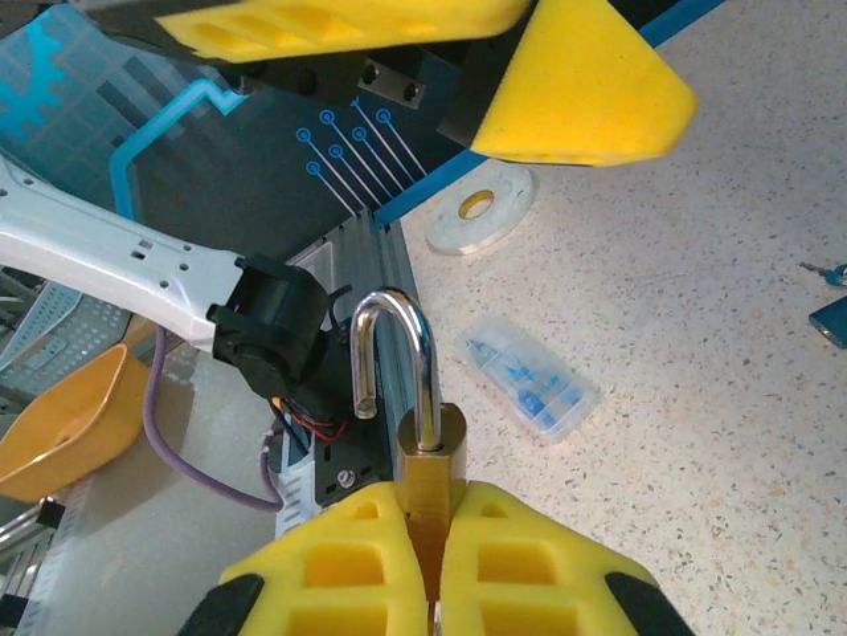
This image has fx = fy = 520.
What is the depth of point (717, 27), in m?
0.509
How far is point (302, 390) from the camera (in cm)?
40.6
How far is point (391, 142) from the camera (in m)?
0.650
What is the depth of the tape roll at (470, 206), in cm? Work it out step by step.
Physical size ~ 12.6 cm
Opposite edges: (428, 242), (533, 175)
Apparent size = sqrt((533 - 428)**2 + (242 - 175)**2) = 125 px
Distance = focal length * physical size / apparent size = 520 * 12.6 / 125 = 52.4 cm
